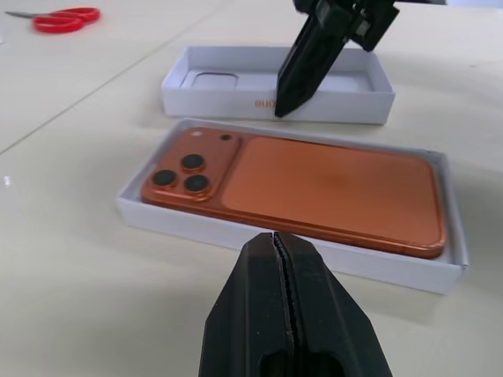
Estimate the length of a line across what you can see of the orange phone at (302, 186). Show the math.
Actual span ≈ 15.5 cm
Edges: (159, 162), (442, 210)
Apparent span = √((442 - 159)² + (210 - 162)²) = 287 px
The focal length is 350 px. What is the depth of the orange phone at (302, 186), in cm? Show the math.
Distance from the camera = focal length · actual span / apparent span = 350 · 15.5 / 287 = 18.9 cm
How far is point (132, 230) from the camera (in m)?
0.204
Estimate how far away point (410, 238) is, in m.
0.162
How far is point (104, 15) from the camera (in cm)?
50.4
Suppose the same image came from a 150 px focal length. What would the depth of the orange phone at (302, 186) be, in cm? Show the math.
Distance from the camera = focal length · actual span / apparent span = 150 · 15.5 / 287 = 8.1 cm
